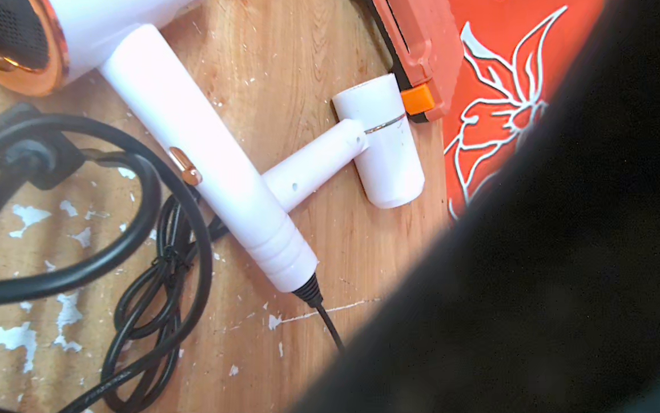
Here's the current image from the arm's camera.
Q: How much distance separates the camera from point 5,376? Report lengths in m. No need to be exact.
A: 0.18m
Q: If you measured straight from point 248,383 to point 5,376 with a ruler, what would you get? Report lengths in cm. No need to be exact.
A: 13cm
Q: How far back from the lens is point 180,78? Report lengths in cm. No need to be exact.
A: 20cm
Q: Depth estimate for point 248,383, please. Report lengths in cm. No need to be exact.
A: 27cm
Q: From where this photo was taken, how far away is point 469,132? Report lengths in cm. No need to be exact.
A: 64cm
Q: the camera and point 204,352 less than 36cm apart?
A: yes
